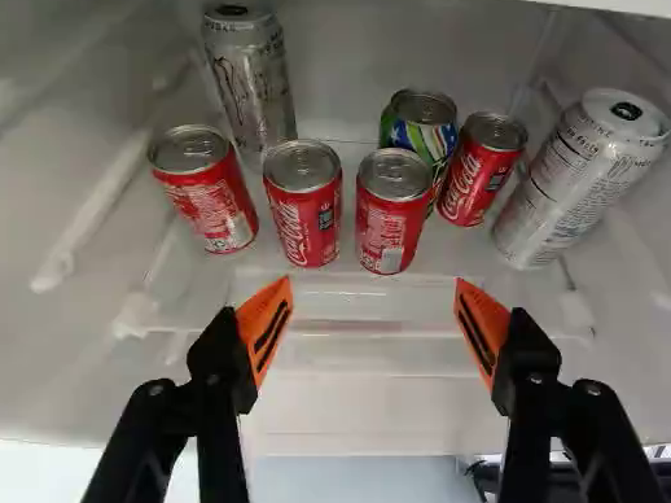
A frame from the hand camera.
Q1. Determine whether the tall white can at pixel 580,180 is narrower than 9 cm.
A. Yes B. No
A1. A.

Q2. i need the depth for the green-and-blue can at pixel 428,140
A. 24.3 cm B. 17.0 cm
A2. A.

